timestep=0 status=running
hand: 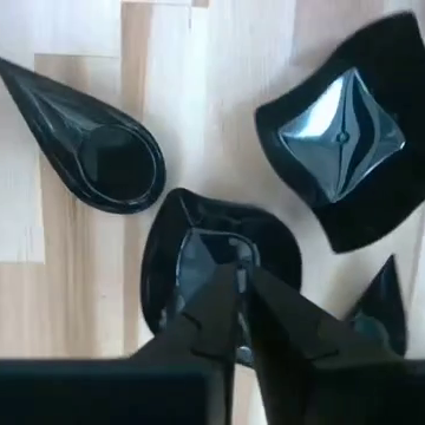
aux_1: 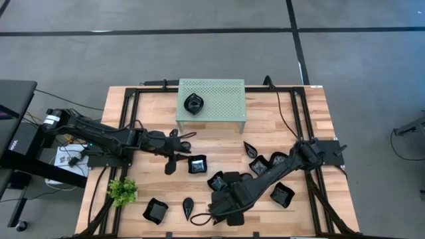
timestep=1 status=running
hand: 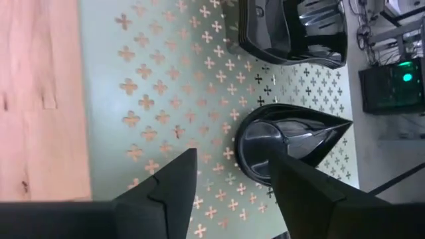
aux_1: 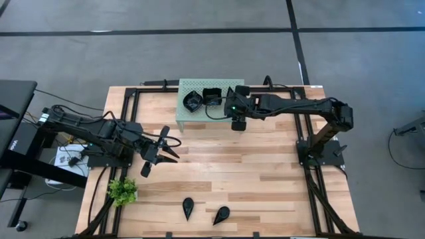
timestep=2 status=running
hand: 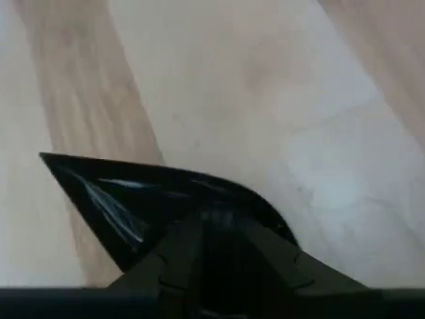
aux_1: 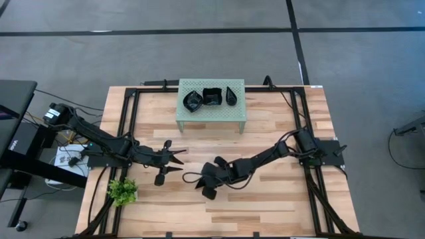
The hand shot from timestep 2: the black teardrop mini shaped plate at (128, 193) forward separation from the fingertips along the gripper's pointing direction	1.2 centimetres
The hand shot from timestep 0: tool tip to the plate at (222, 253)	8.2 centimetres
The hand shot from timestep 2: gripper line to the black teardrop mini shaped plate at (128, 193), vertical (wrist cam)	Up: 0.7 centimetres
